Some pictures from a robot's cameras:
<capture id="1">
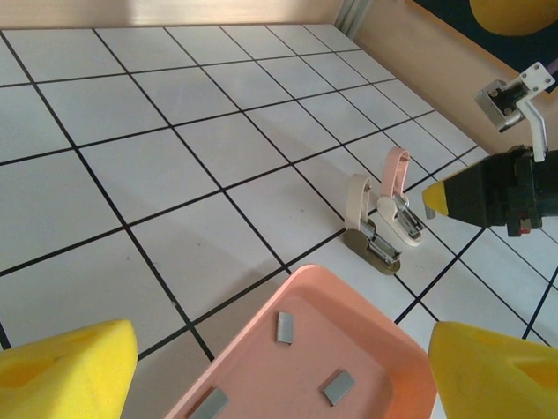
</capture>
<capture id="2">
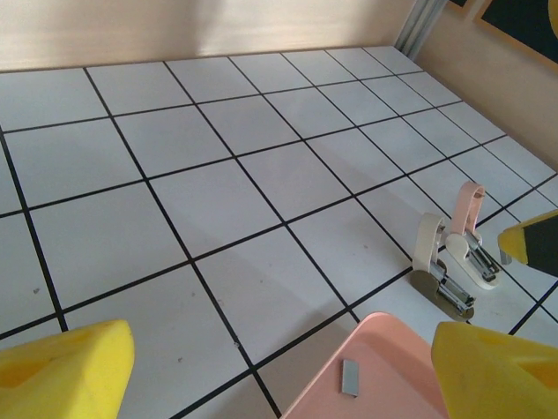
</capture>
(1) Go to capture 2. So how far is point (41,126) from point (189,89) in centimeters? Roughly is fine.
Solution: around 18 centimeters
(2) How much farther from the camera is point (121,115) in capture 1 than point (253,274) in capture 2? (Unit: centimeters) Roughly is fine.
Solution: 7 centimeters
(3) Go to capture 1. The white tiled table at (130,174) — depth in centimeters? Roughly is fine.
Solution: around 32 centimeters
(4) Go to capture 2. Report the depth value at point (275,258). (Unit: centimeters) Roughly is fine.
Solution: around 32 centimeters
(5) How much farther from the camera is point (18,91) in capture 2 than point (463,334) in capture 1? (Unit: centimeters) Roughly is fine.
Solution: 29 centimeters
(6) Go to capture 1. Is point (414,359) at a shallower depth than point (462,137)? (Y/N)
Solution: Y
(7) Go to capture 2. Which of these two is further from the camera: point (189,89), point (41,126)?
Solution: point (189,89)
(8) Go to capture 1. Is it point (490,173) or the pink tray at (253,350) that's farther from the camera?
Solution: point (490,173)
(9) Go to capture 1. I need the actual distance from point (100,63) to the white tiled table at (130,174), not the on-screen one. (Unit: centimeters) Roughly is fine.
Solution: around 18 centimeters
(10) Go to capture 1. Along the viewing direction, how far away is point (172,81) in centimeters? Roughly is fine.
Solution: around 43 centimeters
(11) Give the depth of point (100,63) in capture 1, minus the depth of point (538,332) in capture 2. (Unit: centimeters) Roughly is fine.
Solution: 7 centimeters
